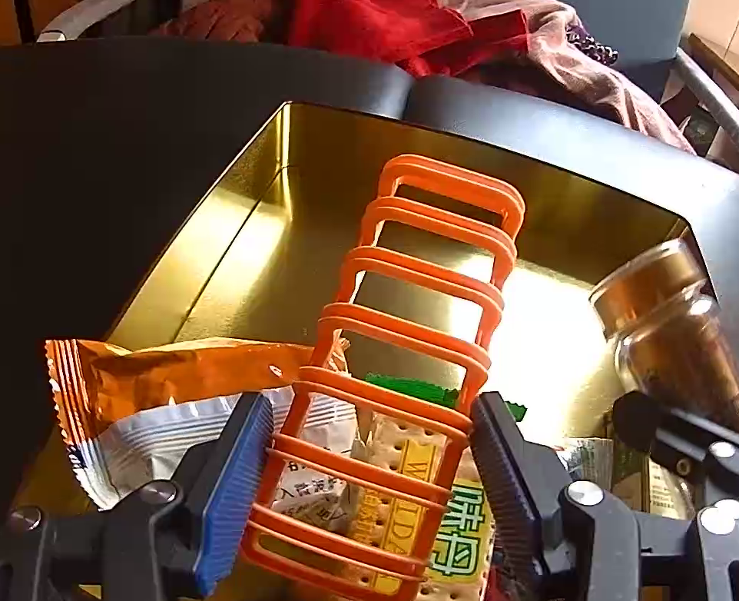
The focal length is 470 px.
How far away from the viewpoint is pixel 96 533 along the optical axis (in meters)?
0.069

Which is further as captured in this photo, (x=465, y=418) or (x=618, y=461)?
(x=618, y=461)

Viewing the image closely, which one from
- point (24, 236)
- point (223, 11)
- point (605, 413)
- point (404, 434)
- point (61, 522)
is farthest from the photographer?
point (223, 11)

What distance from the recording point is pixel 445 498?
108 mm

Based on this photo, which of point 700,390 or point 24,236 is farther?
point 24,236

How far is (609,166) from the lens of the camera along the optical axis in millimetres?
389

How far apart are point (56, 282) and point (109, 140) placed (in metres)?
0.154

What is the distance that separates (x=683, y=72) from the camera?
758 millimetres

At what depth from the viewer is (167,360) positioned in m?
0.134

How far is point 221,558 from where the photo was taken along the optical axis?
75 millimetres

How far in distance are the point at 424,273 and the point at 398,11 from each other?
0.674 metres

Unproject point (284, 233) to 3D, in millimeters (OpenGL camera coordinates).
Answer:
(-50, 40, -276)

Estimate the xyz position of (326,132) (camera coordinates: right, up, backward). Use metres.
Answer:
(-0.027, 0.104, -0.280)

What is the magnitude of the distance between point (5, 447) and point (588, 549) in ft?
0.799

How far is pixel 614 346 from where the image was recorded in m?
0.145

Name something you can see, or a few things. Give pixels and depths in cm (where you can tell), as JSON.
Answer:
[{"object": "cracker pack", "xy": [440, 599], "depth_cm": 12.2}, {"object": "orange plastic rack", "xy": [425, 292]}, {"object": "bottle", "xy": [679, 346], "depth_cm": 12.6}, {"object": "gold metal tray", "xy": [256, 215], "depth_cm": 27.5}, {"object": "orange snack bag", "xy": [150, 384], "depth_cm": 13.0}]

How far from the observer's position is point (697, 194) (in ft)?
1.276
